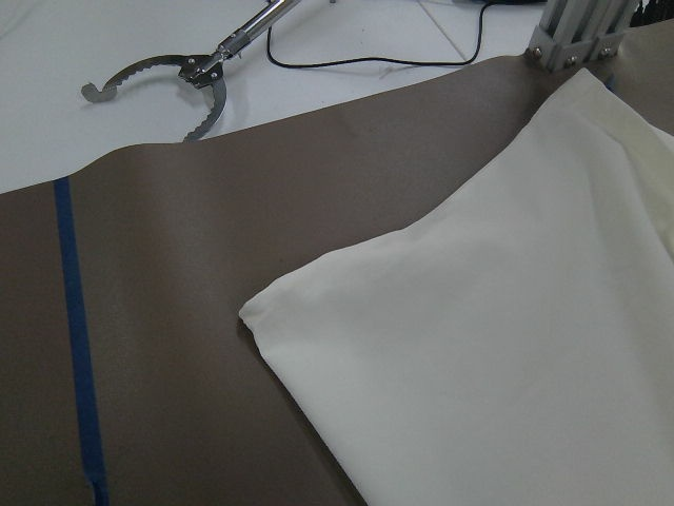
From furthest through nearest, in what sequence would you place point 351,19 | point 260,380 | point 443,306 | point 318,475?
point 351,19, point 443,306, point 260,380, point 318,475

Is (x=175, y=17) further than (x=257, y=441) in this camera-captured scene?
Yes

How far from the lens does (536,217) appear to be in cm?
31.7

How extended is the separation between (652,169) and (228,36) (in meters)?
0.430

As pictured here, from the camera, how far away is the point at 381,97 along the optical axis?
37.6 centimetres

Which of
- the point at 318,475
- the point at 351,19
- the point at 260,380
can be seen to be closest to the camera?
the point at 318,475

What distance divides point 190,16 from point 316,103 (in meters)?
0.223

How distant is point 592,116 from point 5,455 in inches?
16.41

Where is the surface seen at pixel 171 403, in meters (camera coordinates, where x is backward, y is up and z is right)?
(-0.255, -0.077, -0.087)

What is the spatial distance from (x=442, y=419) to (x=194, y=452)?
0.126m

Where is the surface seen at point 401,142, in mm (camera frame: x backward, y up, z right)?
(-352, 81, 46)

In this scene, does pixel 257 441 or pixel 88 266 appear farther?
pixel 88 266

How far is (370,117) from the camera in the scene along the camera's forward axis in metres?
0.365

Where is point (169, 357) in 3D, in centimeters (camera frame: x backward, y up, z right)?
(-26.8, -5.6, -9.2)

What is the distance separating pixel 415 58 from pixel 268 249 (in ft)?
1.202

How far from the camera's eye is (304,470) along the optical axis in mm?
238

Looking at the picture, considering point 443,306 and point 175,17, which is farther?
point 175,17

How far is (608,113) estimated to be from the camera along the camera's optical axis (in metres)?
0.346

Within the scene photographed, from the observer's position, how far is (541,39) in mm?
375

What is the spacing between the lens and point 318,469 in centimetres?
23.9

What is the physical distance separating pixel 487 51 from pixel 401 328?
0.428 m

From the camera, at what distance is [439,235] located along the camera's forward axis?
1.013 ft

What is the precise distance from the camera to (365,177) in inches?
13.18
